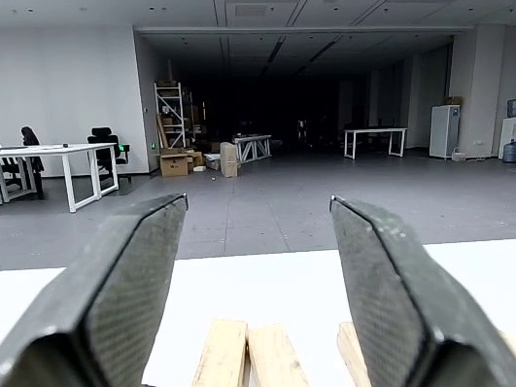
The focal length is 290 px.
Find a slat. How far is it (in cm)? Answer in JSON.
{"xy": [281, 380], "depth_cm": 21.6}
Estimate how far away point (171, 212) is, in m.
0.087
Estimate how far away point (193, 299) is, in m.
0.355
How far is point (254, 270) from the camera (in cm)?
41.3
